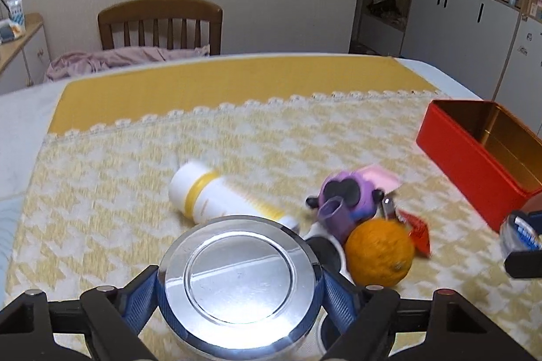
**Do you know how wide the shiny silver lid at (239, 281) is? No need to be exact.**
The estimated width of the shiny silver lid at (239, 281) is 7 centimetres.

